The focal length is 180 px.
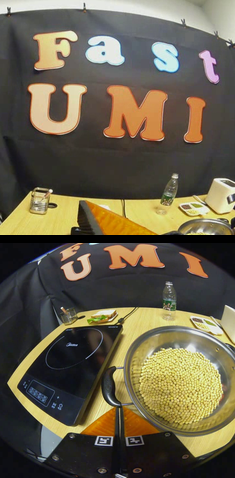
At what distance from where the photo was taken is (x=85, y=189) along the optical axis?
0.937 meters

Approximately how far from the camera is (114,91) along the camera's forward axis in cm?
99.5

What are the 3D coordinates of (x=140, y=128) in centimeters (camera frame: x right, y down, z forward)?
(13.3, 7.0, 102.7)

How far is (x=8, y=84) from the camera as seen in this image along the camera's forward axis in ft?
2.875

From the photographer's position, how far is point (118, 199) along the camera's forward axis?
3.214 feet

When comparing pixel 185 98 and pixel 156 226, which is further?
pixel 185 98

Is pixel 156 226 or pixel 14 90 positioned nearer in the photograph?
pixel 156 226

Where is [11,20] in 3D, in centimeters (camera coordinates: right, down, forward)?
(-62.0, -79.3, 89.9)

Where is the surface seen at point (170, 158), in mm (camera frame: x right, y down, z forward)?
(356, 269, 1060)

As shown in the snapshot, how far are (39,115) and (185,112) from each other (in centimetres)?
89.3

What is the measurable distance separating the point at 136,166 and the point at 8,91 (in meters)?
0.898

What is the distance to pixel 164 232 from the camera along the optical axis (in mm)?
598

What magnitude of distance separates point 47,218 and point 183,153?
885 mm

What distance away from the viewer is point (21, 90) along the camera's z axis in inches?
34.36

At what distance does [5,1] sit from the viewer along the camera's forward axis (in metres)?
0.994

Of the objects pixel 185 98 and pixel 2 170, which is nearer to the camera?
pixel 2 170

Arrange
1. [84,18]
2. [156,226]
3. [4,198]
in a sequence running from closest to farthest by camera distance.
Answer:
[156,226] → [4,198] → [84,18]

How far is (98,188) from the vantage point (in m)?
0.955

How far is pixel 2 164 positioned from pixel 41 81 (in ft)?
1.968

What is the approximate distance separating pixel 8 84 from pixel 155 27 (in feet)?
3.642

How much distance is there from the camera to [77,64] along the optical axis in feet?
3.125

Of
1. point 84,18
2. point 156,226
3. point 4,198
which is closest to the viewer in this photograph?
point 156,226

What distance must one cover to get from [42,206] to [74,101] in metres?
0.617
